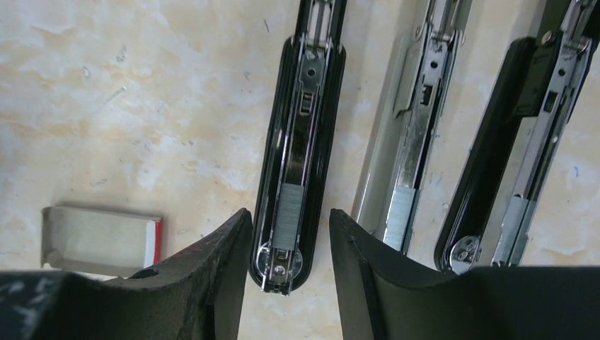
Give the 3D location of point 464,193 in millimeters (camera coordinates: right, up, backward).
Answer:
(101, -13, -187)

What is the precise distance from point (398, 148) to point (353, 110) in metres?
0.037

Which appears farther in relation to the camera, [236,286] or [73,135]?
[73,135]

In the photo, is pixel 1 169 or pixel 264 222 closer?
pixel 264 222

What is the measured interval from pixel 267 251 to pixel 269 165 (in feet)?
0.154

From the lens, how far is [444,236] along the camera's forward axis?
7.56 inches

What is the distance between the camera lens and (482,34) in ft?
0.591

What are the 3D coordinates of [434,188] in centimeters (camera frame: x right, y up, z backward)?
(8.4, -1.0, -19.2)

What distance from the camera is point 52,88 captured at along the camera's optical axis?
0.619ft

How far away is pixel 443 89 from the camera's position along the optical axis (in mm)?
157

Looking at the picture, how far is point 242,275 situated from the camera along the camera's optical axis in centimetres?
12.1

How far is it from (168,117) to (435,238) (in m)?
0.186

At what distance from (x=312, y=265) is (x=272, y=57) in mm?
133

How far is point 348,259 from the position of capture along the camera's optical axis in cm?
9.8

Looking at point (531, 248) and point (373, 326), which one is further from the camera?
point (531, 248)

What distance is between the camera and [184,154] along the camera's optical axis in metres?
0.192

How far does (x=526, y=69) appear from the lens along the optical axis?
0.553 ft
